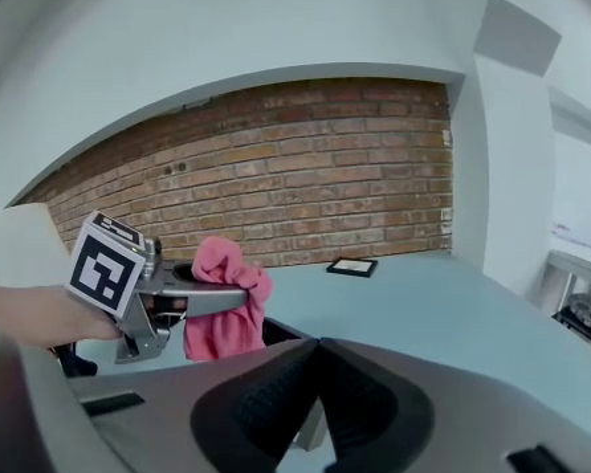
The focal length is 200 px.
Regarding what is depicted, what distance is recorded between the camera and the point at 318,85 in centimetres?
58.6

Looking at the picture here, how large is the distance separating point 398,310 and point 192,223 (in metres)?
0.761

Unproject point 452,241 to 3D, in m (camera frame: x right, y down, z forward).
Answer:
(0.617, 0.022, 0.644)

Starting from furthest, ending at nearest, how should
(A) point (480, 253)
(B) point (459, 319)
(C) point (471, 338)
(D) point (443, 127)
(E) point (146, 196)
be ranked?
1. (E) point (146, 196)
2. (D) point (443, 127)
3. (A) point (480, 253)
4. (B) point (459, 319)
5. (C) point (471, 338)

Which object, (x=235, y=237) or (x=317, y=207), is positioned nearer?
(x=317, y=207)

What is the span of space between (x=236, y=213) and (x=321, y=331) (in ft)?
1.692

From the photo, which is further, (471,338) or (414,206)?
(414,206)

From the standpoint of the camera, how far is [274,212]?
2.341 feet

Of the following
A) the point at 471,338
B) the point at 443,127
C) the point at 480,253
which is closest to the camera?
the point at 471,338

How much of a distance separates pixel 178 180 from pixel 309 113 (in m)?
0.550

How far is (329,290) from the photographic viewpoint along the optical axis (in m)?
0.539

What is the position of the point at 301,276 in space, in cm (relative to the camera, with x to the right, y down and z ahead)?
(1.8, 13.2, 65.5)

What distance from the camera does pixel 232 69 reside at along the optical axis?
1.598 feet

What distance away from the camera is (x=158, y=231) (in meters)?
0.784

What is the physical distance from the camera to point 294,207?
70.2 centimetres

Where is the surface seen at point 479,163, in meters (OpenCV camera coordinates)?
(0.574, -0.236, 0.454)

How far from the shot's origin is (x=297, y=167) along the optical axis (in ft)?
2.193

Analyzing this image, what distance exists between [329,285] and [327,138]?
1.590 ft

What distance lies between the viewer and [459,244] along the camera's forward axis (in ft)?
1.982

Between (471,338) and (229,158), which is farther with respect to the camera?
(229,158)

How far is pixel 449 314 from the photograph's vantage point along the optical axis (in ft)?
1.113

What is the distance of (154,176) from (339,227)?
769mm

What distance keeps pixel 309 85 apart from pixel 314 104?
0.235 feet
